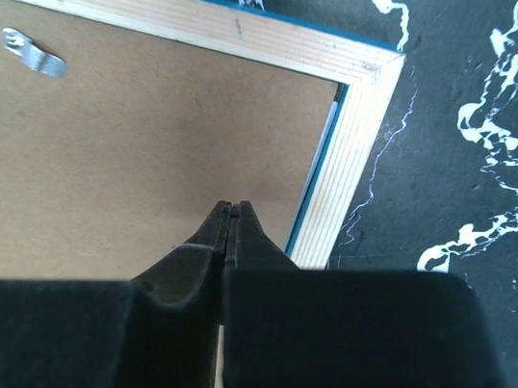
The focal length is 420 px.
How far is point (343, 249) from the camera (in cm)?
19.2
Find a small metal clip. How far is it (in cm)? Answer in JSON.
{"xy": [43, 63], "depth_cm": 14.4}
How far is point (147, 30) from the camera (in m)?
0.14
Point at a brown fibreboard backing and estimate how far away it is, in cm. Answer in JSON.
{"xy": [26, 175], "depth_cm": 16.4}
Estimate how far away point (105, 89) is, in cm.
14.7
